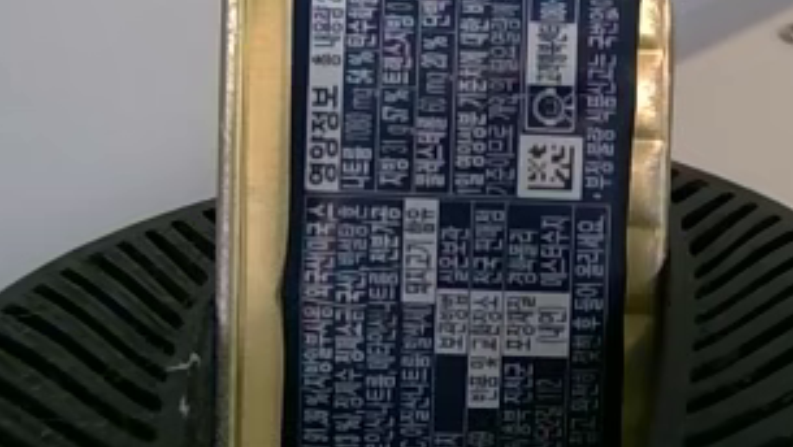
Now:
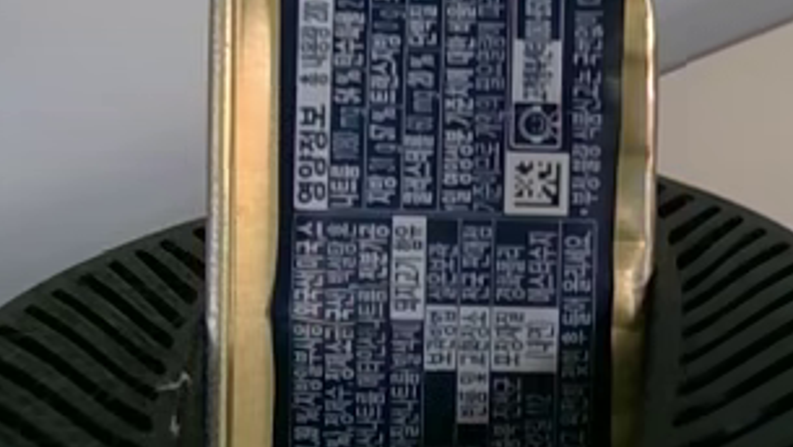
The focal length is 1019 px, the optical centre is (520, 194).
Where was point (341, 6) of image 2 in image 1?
moved
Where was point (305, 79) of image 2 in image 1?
moved
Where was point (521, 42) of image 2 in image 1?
moved
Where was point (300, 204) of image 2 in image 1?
moved
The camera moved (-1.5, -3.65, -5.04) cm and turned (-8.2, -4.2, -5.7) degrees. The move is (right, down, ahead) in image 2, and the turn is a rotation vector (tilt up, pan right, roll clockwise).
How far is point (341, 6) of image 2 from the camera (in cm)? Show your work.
In image 1: it moved, so can't triangulate
Estimated depth ~ 10.4 cm
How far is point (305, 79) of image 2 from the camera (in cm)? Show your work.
In image 1: it moved, so can't triangulate
Estimated depth ~ 10.4 cm
